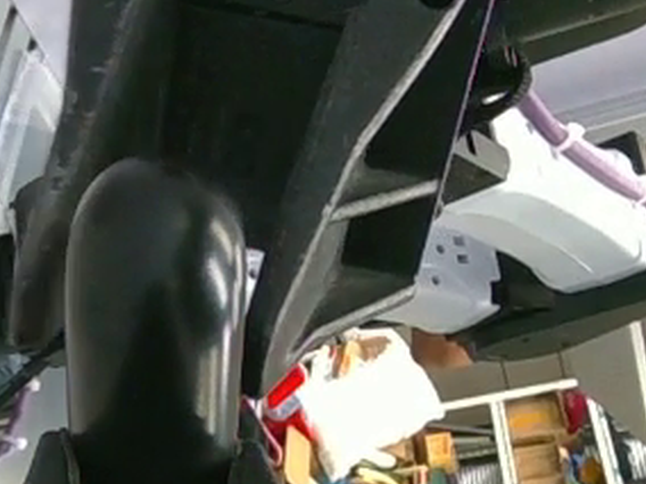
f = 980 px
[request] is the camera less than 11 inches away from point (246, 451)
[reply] yes
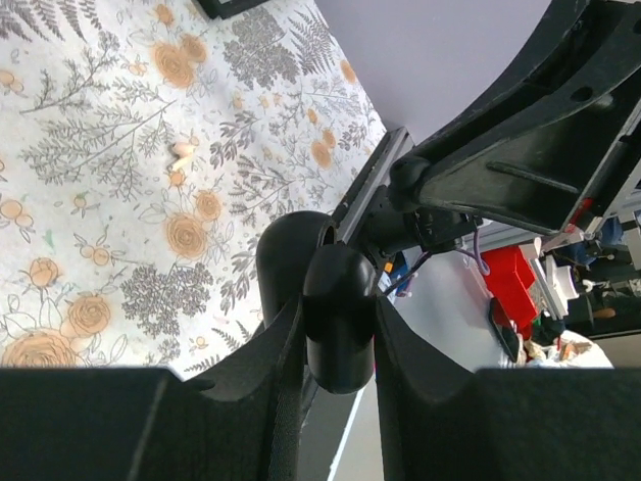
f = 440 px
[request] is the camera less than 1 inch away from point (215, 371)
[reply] no
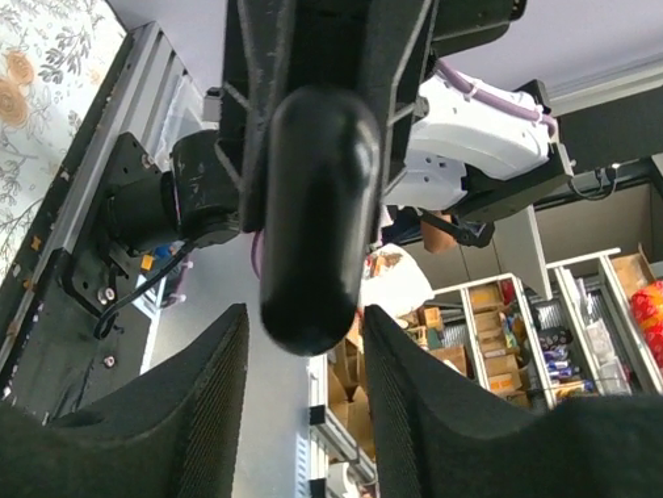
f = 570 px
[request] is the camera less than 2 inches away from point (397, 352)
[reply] no
